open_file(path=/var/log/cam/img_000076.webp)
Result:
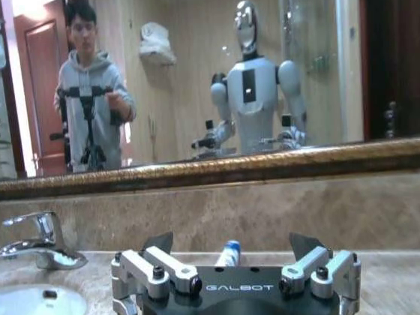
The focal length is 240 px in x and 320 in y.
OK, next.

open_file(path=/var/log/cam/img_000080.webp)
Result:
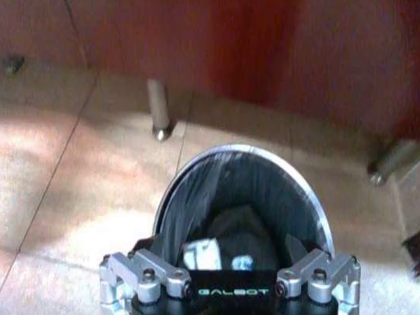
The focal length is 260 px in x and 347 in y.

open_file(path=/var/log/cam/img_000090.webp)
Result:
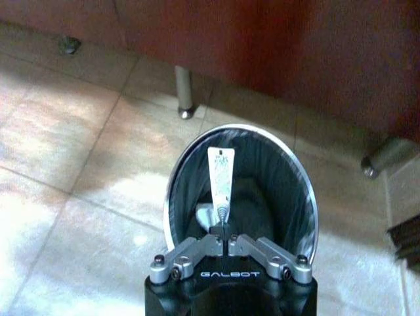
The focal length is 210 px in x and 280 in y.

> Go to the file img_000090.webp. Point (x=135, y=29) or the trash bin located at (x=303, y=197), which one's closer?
The trash bin located at (x=303, y=197), it seems.
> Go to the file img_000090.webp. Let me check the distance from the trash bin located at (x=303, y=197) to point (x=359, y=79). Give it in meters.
I'd say 0.23 meters.
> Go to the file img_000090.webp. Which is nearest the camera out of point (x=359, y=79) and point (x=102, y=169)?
Point (x=359, y=79) is closest.
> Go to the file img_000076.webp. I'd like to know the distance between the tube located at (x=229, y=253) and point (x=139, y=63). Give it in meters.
It's about 2.36 meters.
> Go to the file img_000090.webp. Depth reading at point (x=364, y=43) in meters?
Around 0.38 meters.
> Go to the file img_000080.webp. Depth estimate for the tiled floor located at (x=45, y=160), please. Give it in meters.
Around 0.68 meters.
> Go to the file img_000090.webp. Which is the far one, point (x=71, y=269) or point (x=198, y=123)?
Point (x=198, y=123) is further.
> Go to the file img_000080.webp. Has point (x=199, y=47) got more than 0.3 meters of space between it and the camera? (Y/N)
Y
